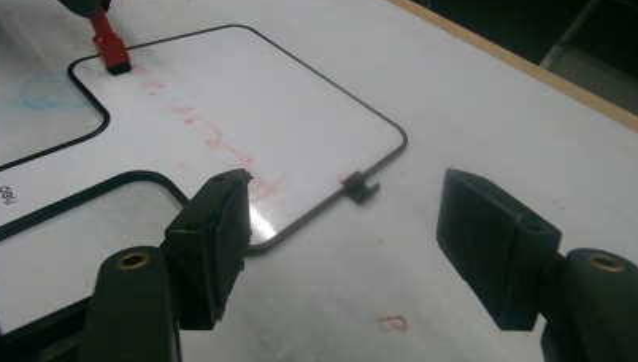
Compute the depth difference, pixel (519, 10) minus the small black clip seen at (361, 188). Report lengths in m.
about 1.307 metres
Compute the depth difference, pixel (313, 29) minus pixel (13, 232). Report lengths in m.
about 0.205 metres
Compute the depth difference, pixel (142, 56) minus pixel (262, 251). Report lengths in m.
about 0.090 metres
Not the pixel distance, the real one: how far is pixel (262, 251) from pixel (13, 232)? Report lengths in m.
about 0.112 metres
